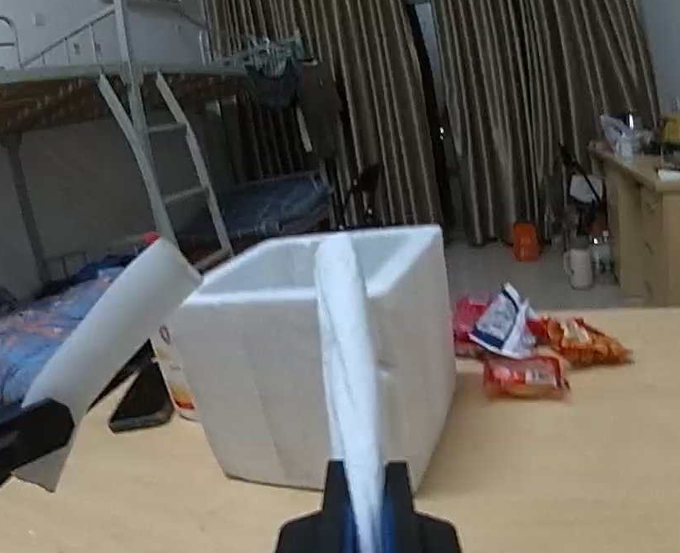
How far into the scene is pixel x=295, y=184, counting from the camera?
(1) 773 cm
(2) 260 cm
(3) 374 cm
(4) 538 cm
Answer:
3
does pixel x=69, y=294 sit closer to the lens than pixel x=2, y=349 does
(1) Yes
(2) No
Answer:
2
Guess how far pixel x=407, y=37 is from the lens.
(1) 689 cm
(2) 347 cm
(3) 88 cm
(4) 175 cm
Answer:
2
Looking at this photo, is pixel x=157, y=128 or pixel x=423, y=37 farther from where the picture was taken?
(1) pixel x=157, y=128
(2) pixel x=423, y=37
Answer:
2
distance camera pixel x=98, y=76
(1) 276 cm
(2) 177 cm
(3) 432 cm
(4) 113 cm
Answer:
2
